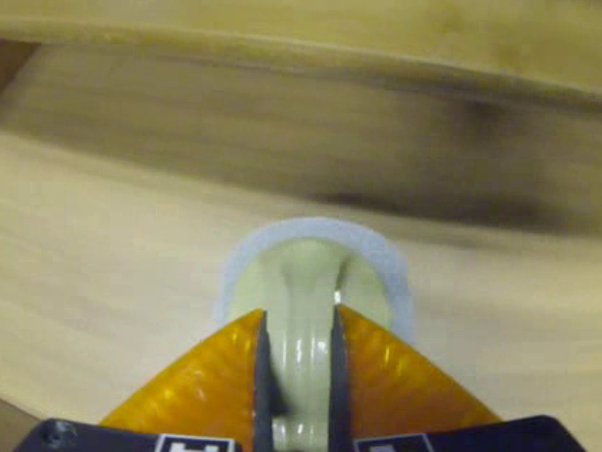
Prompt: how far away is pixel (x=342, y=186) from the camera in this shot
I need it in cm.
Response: 24.3 centimetres.

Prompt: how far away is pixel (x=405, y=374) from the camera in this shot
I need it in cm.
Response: 11.1 centimetres.

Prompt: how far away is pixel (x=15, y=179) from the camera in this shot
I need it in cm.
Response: 25.4 centimetres.

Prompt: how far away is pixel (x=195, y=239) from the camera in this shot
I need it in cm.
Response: 23.2 centimetres.

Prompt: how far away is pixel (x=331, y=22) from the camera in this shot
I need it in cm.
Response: 12.3 centimetres.

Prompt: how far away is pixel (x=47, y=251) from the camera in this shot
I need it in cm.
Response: 23.1 centimetres.

